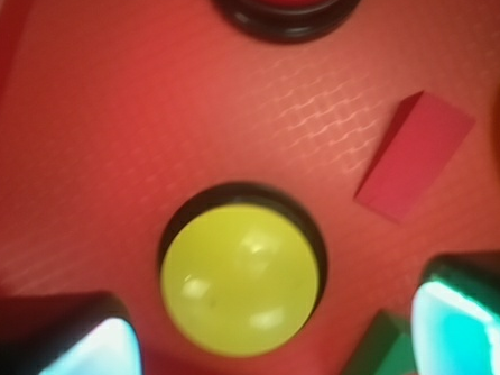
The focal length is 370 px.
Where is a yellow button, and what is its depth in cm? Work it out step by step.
Location: (241, 272)
Edges: (185, 225), (294, 334)
Apparent size = sqrt((294 - 185)^2 + (334 - 225)^2) = 154 px
Real size: about 6.9 cm
Depth = focal length * real size / apparent size = 370 * 6.9 / 154 = 16.6 cm
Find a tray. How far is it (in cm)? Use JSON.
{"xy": [111, 98], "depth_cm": 18.4}
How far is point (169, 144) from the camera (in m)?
0.186
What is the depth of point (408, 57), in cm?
18.9
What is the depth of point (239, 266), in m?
0.162
